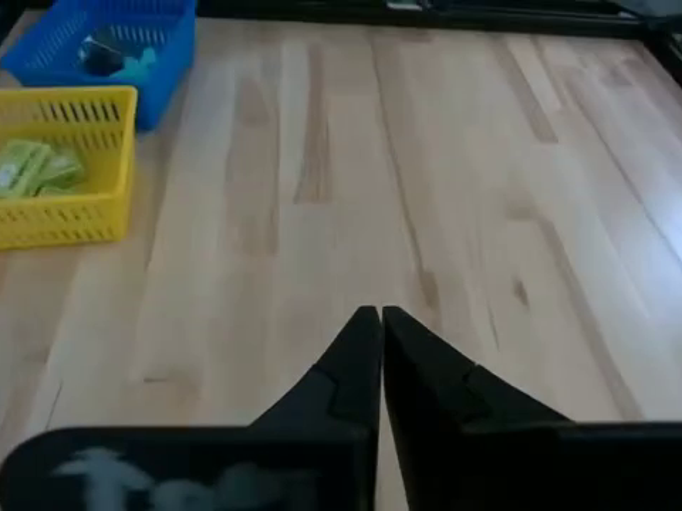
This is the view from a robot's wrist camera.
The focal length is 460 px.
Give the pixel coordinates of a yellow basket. (22,224)
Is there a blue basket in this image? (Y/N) Y
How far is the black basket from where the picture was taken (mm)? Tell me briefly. This photo doesn't show any black basket.
